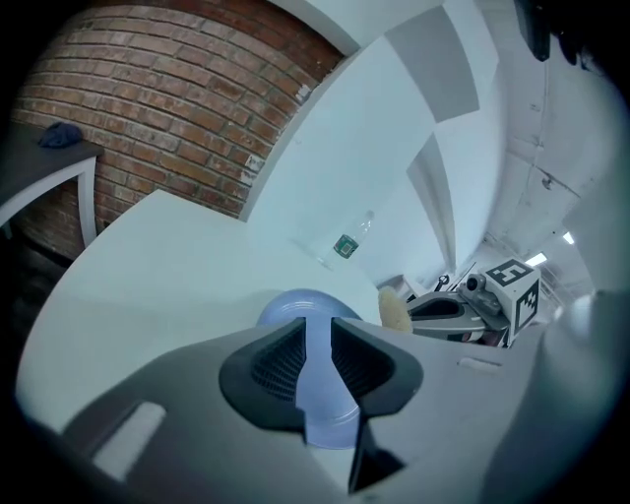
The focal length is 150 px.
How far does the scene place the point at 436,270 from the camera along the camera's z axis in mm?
2297

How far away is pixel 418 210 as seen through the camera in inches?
39.77

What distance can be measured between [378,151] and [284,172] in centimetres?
31.3

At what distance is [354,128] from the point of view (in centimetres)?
34.9

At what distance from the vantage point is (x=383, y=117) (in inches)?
13.68

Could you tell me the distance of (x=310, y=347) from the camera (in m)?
0.21

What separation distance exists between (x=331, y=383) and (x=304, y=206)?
0.43 m

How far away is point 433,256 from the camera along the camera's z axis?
176.7 centimetres

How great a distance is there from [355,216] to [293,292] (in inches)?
15.60

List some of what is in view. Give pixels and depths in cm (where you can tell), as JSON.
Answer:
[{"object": "brick wall", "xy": [149, 99]}, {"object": "bottle", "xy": [346, 243], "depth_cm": 44.7}, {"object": "plate", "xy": [300, 308], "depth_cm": 26.0}]

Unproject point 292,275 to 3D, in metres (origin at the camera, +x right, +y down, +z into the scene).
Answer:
(-0.058, 0.066, 0.352)

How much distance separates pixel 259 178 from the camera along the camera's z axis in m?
0.46

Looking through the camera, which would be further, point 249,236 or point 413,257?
point 413,257

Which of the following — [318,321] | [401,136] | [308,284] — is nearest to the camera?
[318,321]

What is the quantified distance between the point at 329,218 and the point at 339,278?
0.681 ft

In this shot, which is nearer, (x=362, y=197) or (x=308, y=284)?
(x=308, y=284)

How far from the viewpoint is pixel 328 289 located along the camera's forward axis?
390 mm

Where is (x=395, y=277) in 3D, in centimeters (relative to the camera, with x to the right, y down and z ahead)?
(88.6, 33.0, 155.1)
